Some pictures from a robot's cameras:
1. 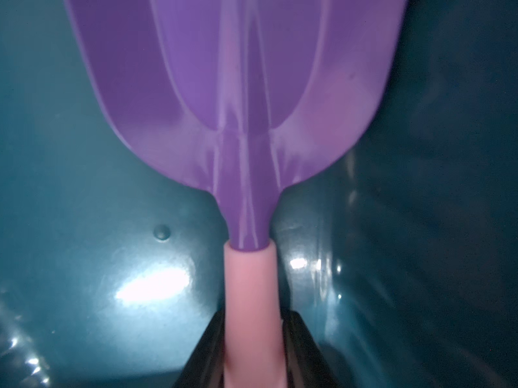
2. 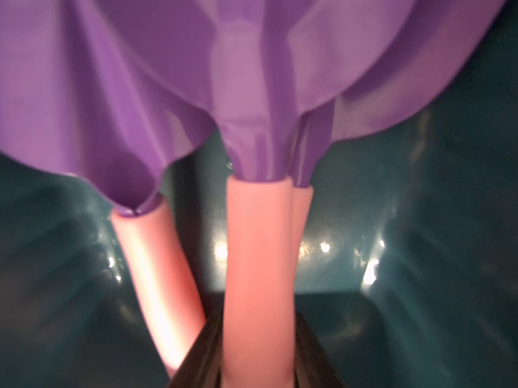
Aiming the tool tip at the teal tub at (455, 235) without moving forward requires 0.071 m to the right and 0.041 m up.
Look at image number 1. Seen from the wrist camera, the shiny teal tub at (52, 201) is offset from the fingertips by 0.065 m to the left.
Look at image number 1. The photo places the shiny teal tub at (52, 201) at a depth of 0.069 m.
